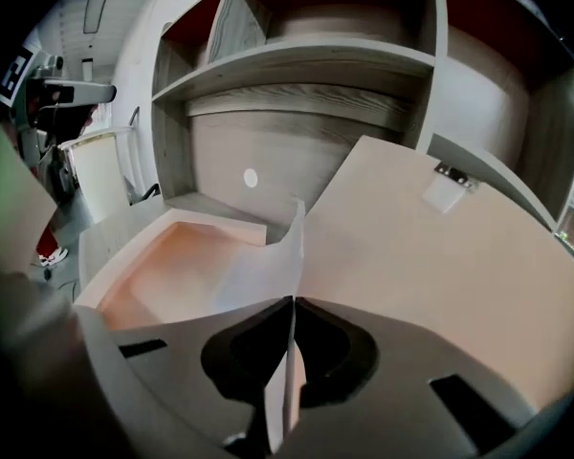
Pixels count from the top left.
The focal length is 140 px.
the spot at (273, 150) depth estimate: 0.289 m
the spot at (351, 98) to the spot at (254, 127) dist: 0.214 m
true distance the spot at (255, 120) to the spot at (344, 137): 0.202 m
est. distance the spot at (273, 150) to the spot at (168, 143): 0.385 m
distance to the spot at (168, 143) minus distance to the spot at (254, 127): 0.075 m
nearest to cam (the spot at (237, 213)|the spot at (351, 98)): The spot at (351, 98)
depth to the spot at (344, 137): 0.216 m
